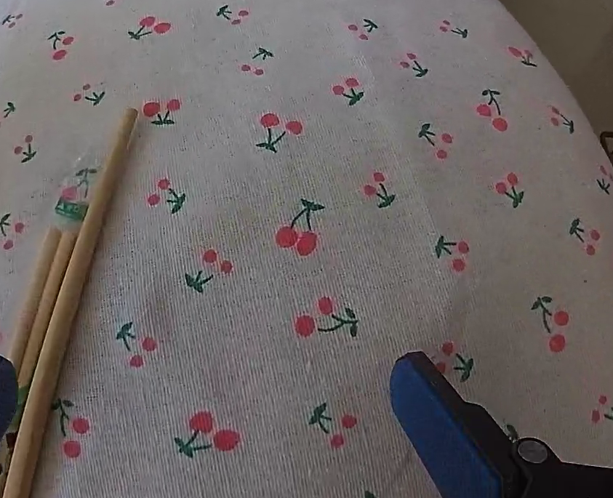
1. Which of pixel [515, 97] or pixel [526, 315] is the shorter distance from the camera?
pixel [526, 315]
2. What's the camera's distance to the tablecloth seen at [275, 192]? Measure in inches. Leave out the unit.
5.4
3. What's the z-distance of pixel [524, 235] from the camera? Measure in inches. Leave out the unit.
5.4
4. What is the distance between the camera and pixel [194, 179]? Measure in inches. Leave out the unit.
5.4
